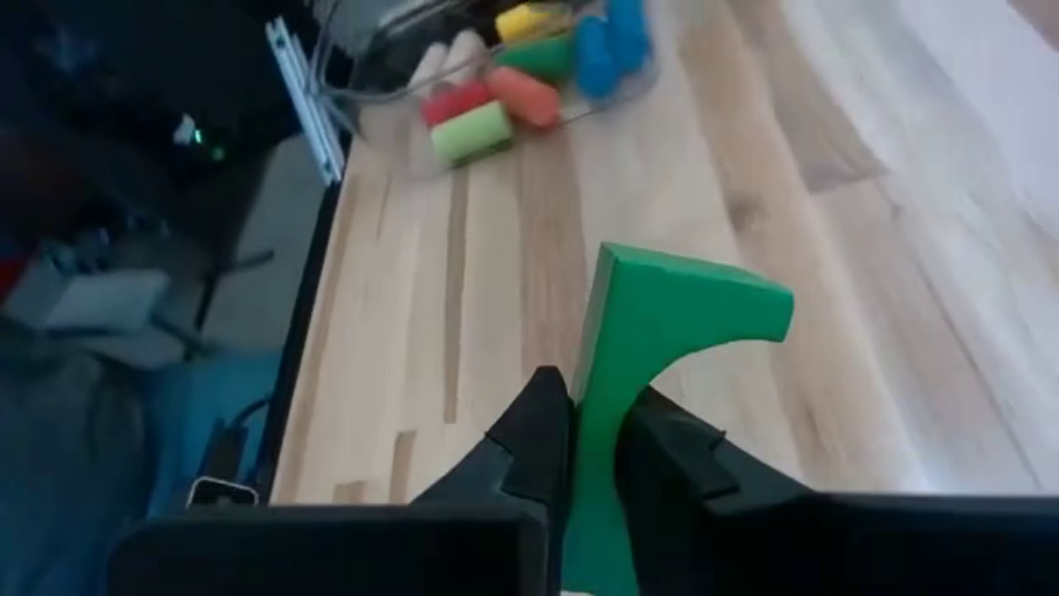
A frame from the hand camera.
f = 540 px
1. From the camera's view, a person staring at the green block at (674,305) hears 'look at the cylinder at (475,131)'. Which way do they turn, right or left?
left
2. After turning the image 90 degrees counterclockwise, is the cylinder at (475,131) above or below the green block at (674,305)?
below
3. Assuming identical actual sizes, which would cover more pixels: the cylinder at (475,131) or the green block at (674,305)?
the green block
